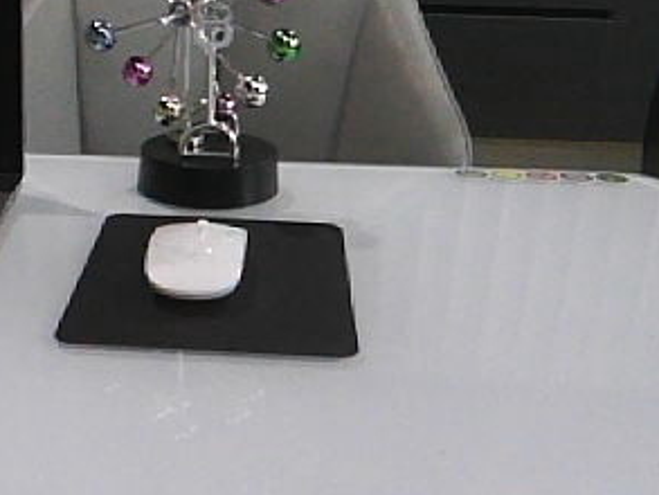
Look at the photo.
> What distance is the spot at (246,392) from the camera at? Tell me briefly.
53.5 centimetres.
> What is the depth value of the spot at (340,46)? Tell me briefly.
Maybe 101.3 centimetres.
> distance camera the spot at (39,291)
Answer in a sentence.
It's 62.4 centimetres away.
